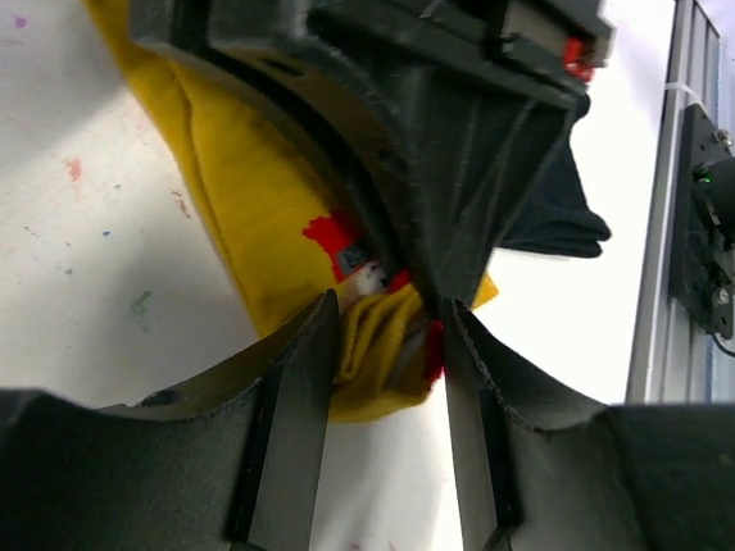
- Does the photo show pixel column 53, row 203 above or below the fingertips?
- Above.
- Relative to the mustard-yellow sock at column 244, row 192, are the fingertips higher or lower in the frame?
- Lower.
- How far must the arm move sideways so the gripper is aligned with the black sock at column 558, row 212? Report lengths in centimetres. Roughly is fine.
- Right by 7 cm.
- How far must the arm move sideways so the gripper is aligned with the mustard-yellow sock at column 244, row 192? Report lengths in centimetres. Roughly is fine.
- Left by 4 cm.
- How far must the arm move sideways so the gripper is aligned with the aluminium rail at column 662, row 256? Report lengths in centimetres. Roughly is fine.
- Right by 17 cm.
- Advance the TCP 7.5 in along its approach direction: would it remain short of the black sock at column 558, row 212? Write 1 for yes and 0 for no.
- 0
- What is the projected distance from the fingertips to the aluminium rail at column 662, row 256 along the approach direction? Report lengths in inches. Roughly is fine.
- 5 in.
